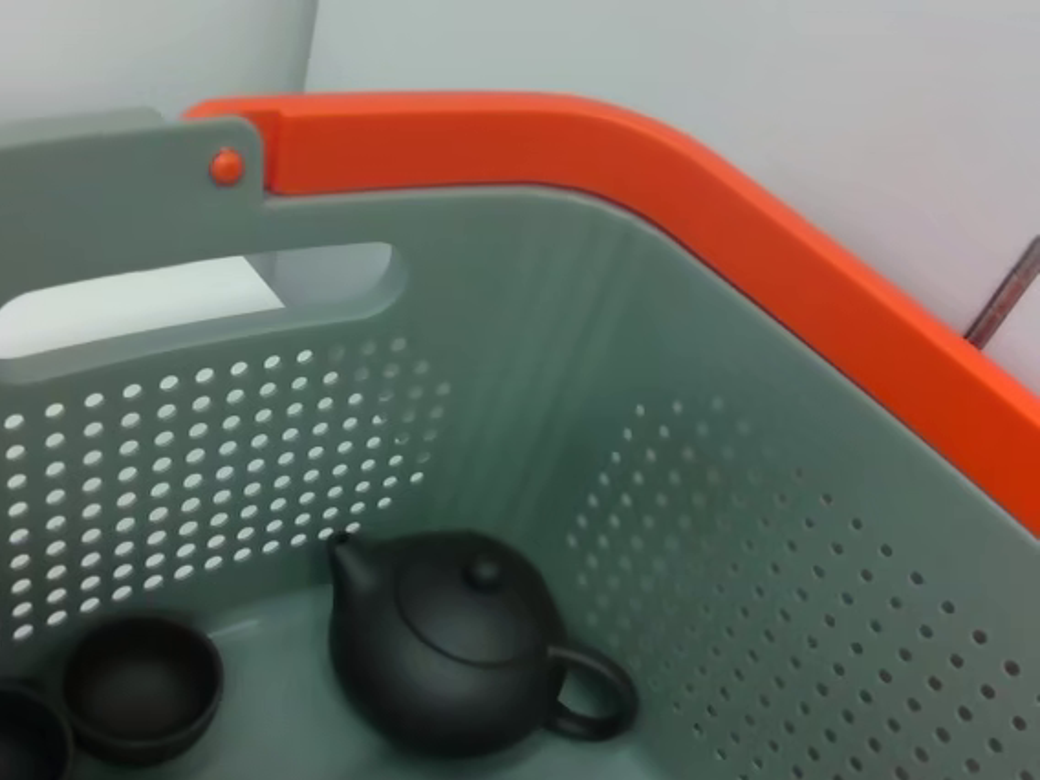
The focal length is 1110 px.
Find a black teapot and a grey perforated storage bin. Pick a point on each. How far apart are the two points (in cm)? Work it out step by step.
Black teapot: at (447, 639), depth ≈ 35.0 cm
Grey perforated storage bin: at (606, 365), depth ≈ 35.1 cm
Gap in the image plane ≈ 10.1 cm
Depth gap = 35.1 − 35.0 = 0.1 cm
Total distance = √(gap in the image plane² + depth gap²) = √(10.1² + 0.1²) = 10.1 cm
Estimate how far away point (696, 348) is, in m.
0.323
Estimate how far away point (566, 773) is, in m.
0.383
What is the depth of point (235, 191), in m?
0.272
